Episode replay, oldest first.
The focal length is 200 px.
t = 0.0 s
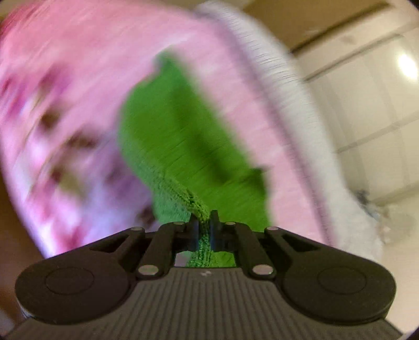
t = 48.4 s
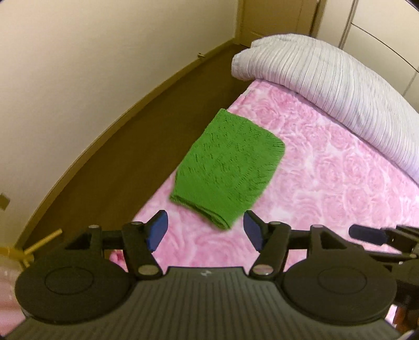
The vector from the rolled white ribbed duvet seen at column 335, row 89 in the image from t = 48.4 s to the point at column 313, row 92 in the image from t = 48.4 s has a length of 0.10 metres.
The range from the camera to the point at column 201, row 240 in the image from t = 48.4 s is 0.39 metres.
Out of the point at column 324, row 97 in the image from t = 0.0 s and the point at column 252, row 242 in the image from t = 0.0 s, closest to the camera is the point at column 252, row 242 in the image from t = 0.0 s.
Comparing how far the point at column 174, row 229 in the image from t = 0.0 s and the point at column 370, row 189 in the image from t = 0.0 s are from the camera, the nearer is the point at column 174, row 229 in the image from t = 0.0 s.
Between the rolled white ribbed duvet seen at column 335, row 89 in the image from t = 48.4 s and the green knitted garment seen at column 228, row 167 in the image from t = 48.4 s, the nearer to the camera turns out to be the green knitted garment.
